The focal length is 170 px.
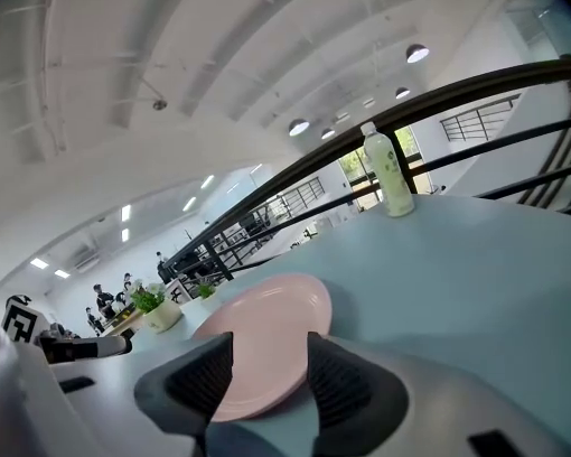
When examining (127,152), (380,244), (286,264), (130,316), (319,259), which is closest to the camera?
(380,244)

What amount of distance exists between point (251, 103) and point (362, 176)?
476.9 cm

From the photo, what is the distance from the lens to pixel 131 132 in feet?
7.001

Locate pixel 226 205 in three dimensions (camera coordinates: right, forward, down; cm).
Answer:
(-203.6, 572.2, -83.1)

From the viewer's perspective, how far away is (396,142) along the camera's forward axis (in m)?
0.537

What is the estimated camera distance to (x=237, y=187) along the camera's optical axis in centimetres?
584.6

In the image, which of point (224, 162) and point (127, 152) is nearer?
point (127, 152)

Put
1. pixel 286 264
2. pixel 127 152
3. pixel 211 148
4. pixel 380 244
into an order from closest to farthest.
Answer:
pixel 380 244
pixel 286 264
pixel 127 152
pixel 211 148

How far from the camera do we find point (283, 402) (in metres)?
0.106

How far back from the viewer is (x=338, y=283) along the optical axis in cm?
25.4

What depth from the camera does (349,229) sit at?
0.445 metres

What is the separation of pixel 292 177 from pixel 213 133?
390.1 centimetres

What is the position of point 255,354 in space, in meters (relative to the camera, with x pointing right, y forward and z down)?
(-0.036, 0.176, 0.158)

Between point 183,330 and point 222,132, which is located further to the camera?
point 222,132

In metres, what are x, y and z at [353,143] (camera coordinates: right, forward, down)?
(0.244, 0.575, -0.307)

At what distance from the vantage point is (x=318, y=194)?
6832 millimetres

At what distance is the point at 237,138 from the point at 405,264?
491.3 centimetres

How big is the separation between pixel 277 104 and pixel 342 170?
3.607 m

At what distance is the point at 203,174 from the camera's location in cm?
314.5

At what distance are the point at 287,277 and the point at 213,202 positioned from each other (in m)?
5.998

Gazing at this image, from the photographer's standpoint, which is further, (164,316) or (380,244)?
(164,316)

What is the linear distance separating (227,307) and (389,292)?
279 mm

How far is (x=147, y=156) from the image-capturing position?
231.1cm
